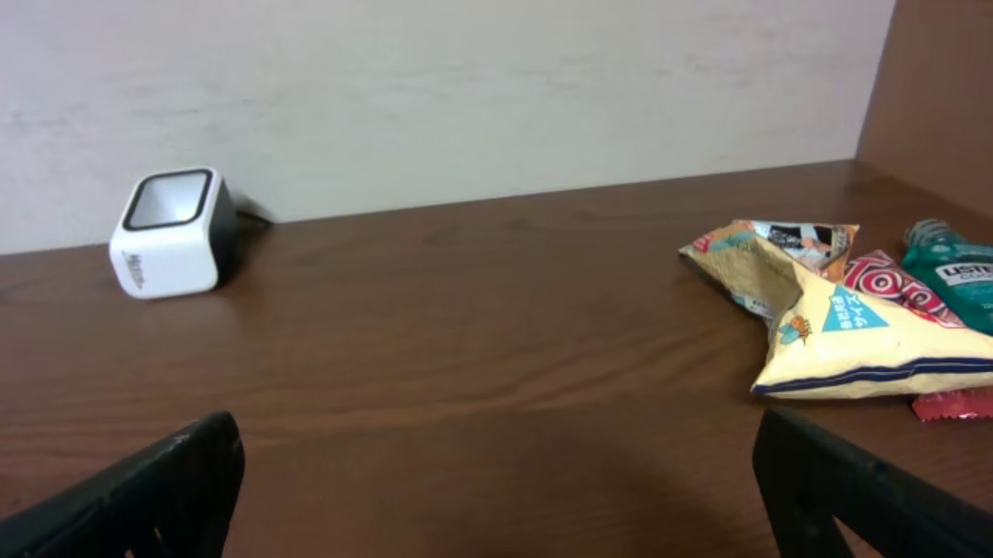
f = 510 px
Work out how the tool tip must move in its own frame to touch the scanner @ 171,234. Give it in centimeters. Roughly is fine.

Left 28 cm, then down 7 cm, then forward 33 cm

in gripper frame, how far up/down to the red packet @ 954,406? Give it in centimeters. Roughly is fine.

Down 12 cm

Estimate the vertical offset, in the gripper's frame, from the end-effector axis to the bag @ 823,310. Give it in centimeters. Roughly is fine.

Down 6 cm

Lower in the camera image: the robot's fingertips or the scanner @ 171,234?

The robot's fingertips

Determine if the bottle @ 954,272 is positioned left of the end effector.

No

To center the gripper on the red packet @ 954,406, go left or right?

Right

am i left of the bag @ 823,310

Yes

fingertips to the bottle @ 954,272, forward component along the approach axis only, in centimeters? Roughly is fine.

Around 26 cm

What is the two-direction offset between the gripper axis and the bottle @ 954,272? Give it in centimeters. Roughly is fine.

Right 34 cm, then down 8 cm

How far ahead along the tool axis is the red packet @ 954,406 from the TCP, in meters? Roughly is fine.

Around 0.16 m

